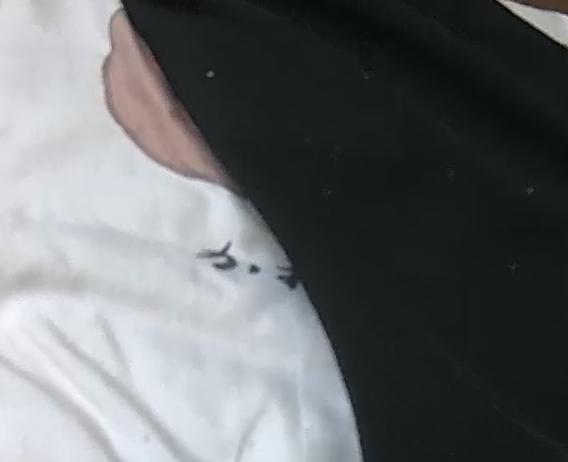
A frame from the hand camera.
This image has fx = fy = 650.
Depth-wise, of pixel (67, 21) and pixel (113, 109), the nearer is pixel (113, 109).
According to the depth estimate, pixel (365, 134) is 242 mm from the camera.
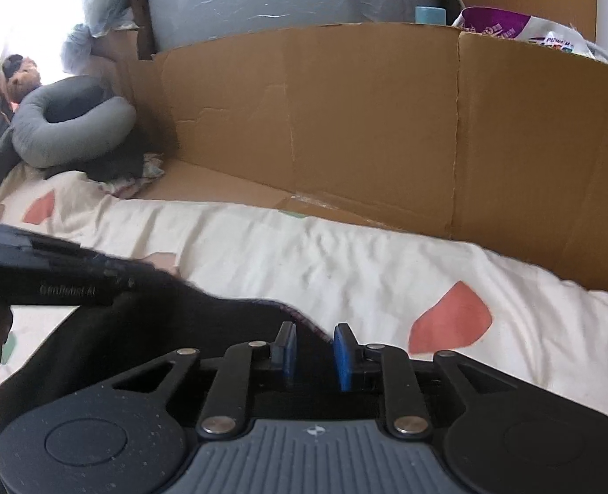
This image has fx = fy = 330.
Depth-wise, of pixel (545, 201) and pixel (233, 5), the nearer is pixel (545, 201).
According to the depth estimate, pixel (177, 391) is 66 mm from the camera.
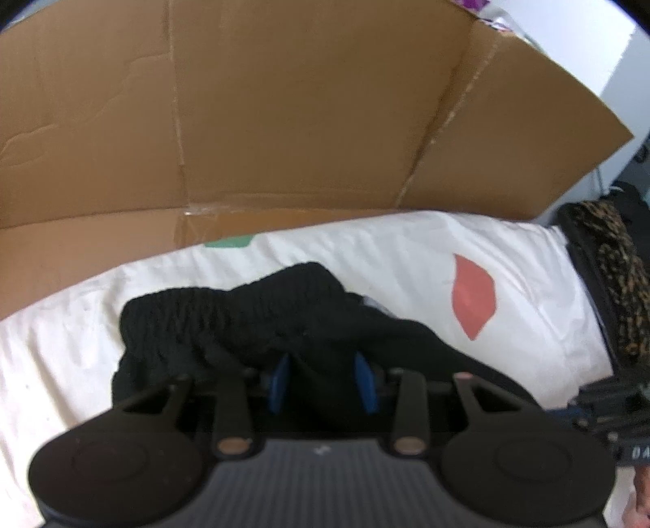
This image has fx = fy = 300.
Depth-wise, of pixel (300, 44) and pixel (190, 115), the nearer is pixel (300, 44).
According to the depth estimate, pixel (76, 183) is 208 mm from the camera.
